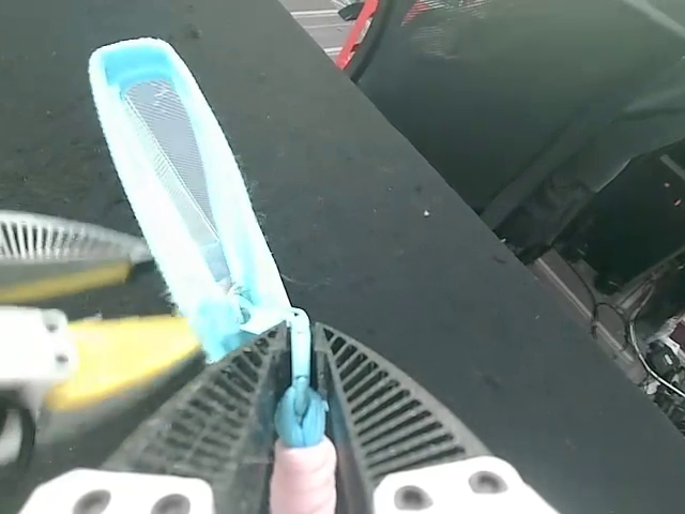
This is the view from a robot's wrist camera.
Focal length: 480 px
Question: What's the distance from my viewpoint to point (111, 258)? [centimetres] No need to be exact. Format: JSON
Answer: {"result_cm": 19}

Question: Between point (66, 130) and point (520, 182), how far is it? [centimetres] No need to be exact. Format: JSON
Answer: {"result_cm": 74}

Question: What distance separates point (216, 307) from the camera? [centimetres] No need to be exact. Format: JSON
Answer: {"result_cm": 13}

